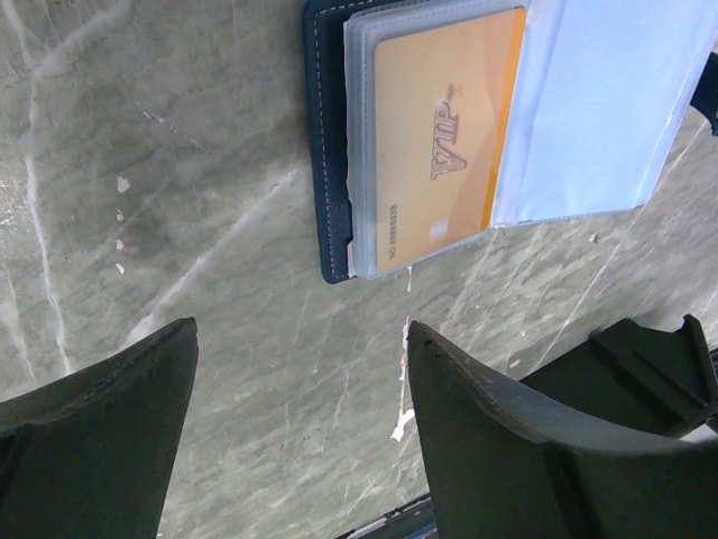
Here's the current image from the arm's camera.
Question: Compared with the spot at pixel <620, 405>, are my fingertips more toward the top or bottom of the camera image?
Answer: top

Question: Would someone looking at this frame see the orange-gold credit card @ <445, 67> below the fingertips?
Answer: no

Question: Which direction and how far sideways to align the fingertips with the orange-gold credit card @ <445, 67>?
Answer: 0.044 meters to the right

